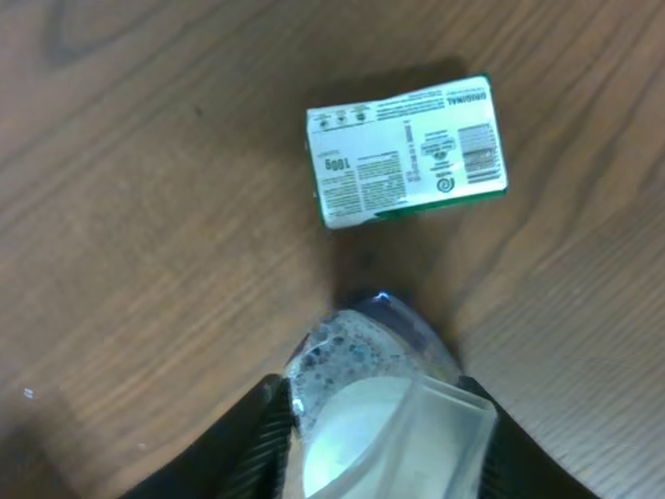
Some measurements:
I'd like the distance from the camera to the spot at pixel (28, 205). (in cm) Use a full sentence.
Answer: From the viewpoint of this photo, the spot at pixel (28, 205) is 26.3 centimetres away.
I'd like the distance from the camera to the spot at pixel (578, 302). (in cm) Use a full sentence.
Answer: From the viewpoint of this photo, the spot at pixel (578, 302) is 21.4 centimetres away.
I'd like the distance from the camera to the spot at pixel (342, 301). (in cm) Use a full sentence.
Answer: From the viewpoint of this photo, the spot at pixel (342, 301) is 23.4 centimetres away.
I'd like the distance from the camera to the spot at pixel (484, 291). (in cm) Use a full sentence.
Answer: From the viewpoint of this photo, the spot at pixel (484, 291) is 22.2 centimetres away.
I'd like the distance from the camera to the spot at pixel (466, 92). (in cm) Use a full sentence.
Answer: From the viewpoint of this photo, the spot at pixel (466, 92) is 19.6 centimetres away.
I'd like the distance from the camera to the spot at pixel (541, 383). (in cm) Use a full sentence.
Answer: From the viewpoint of this photo, the spot at pixel (541, 383) is 21.7 centimetres away.
